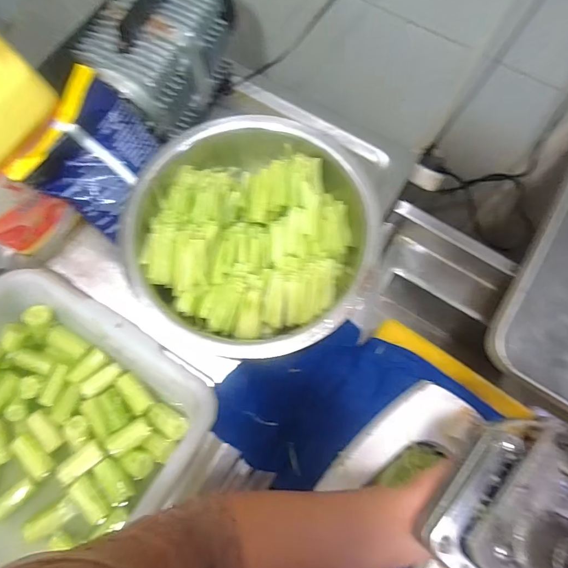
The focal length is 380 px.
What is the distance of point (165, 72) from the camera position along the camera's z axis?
0.516 meters

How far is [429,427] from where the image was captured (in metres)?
0.494

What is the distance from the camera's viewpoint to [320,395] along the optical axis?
0.520m

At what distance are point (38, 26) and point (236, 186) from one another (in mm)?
387

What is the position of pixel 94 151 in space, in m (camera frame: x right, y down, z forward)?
(-0.253, -0.177, 0.493)

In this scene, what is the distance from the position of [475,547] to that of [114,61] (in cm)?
65.9

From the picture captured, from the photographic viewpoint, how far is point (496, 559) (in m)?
0.280

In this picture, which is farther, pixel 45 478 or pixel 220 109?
pixel 220 109

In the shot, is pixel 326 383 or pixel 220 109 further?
pixel 220 109

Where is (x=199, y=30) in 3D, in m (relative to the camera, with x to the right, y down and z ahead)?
(-0.122, -0.365, 0.534)

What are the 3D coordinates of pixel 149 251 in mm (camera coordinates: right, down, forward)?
(-179, -43, 498)

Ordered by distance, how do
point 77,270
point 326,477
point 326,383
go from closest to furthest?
point 326,477
point 326,383
point 77,270

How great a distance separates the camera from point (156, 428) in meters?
0.558

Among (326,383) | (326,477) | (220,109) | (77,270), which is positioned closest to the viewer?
(326,477)

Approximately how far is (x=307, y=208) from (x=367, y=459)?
1.098 ft

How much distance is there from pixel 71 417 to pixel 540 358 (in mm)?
640

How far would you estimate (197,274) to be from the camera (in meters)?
0.494

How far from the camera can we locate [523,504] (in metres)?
0.287

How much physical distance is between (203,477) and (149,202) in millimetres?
382

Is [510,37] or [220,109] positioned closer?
[510,37]

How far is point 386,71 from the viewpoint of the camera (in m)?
0.663

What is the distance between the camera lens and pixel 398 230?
0.602 m
